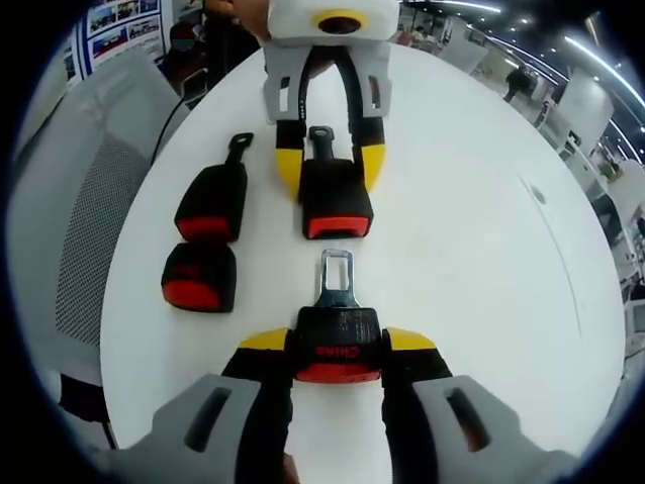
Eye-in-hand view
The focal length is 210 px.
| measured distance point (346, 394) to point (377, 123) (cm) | 19.6 |
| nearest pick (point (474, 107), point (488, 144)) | point (488, 144) |
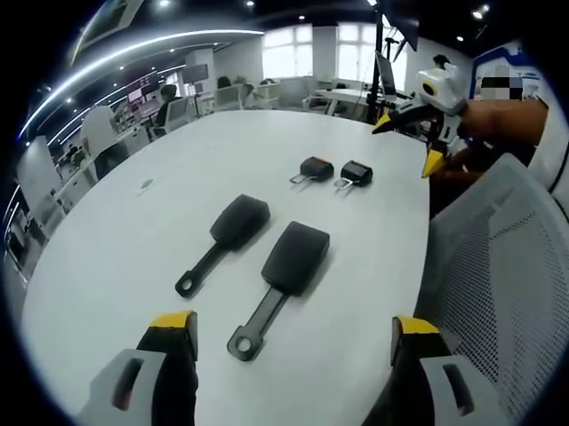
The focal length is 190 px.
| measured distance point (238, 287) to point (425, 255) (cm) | 23.8 |
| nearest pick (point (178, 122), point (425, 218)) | point (425, 218) |
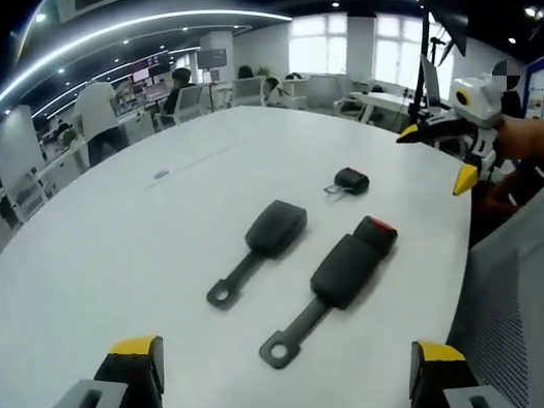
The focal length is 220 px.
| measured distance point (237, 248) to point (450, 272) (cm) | 27.8 |
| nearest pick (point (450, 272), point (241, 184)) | point (450, 272) |
